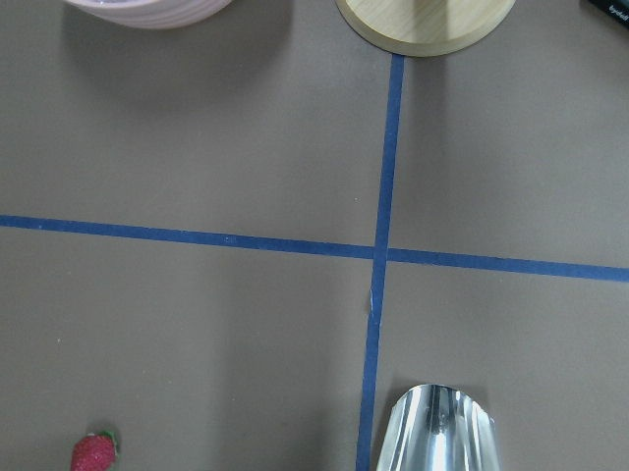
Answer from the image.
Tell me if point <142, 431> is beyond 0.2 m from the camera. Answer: yep
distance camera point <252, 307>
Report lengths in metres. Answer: around 0.362 m
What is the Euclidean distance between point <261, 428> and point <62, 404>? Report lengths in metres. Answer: around 0.170 m
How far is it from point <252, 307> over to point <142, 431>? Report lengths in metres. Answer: around 0.135 m
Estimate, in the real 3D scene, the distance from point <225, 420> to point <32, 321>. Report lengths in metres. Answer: around 0.185 m
